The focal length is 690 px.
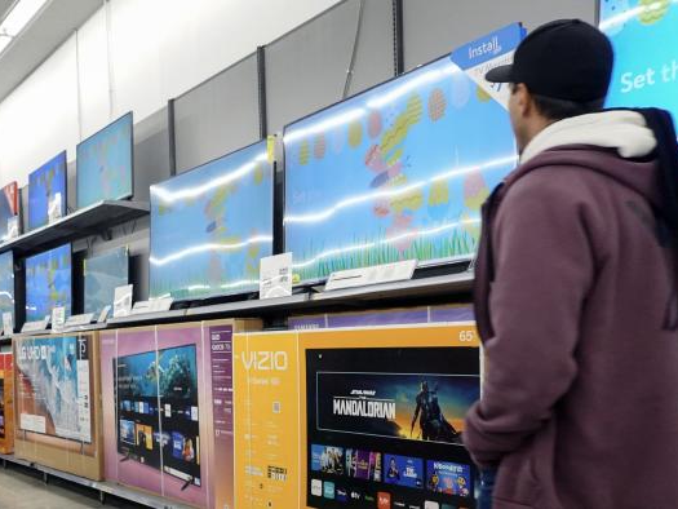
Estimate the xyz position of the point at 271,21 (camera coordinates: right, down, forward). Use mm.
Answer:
(-369, -1283, 3779)

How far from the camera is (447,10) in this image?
2750mm

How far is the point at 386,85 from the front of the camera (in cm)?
271

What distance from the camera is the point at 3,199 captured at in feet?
24.2

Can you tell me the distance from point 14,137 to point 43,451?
4.24 m

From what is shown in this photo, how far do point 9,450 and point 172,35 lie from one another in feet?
12.2

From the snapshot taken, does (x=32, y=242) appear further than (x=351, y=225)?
Yes

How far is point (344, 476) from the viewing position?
2.18 m

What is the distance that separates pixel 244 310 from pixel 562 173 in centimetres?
248

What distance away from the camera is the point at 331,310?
10.3 feet

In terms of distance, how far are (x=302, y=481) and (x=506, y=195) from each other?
1528mm

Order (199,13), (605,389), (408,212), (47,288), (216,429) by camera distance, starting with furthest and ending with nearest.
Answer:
1. (47,288)
2. (199,13)
3. (216,429)
4. (408,212)
5. (605,389)

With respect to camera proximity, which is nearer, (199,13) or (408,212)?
(408,212)

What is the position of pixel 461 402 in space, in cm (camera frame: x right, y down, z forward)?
(34, 41, 191)

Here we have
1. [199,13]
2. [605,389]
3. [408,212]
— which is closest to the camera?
[605,389]

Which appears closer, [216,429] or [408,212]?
[408,212]

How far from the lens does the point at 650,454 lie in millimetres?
993

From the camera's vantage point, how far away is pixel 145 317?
3947 mm

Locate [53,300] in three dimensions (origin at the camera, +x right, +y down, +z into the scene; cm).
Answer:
(-247, 40, 596)

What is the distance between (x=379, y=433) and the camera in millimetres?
2109

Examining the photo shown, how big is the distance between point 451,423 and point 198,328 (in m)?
1.71

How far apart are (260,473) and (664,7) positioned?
77.0 inches

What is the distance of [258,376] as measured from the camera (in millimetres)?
2537
